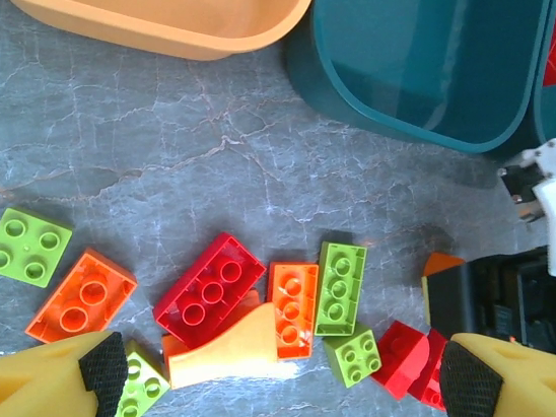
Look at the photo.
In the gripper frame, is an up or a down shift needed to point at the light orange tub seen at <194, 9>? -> up
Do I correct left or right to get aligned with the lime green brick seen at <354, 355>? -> right
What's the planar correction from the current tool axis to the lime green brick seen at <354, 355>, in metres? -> right by 0.049 m, down by 0.141 m
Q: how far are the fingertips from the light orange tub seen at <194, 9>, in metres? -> 0.212 m
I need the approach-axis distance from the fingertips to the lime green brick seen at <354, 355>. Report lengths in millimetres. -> 133 mm
